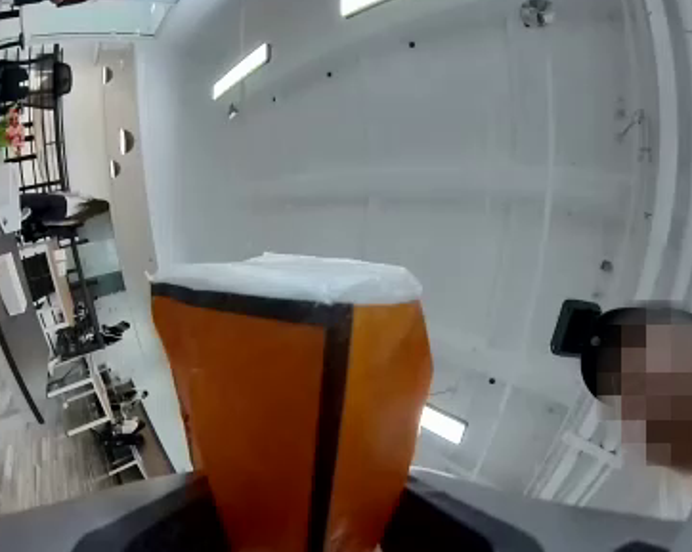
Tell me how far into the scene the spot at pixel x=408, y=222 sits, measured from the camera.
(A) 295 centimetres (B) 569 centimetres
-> (A)
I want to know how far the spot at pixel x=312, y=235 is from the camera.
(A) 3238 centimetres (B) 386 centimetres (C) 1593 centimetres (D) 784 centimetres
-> (B)
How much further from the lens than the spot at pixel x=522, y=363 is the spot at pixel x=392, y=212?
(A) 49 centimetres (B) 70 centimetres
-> (B)
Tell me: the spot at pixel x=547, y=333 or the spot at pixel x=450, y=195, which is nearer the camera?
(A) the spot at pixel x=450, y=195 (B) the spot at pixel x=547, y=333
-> (B)
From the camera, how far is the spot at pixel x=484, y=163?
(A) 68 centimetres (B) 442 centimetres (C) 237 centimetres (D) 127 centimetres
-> (C)
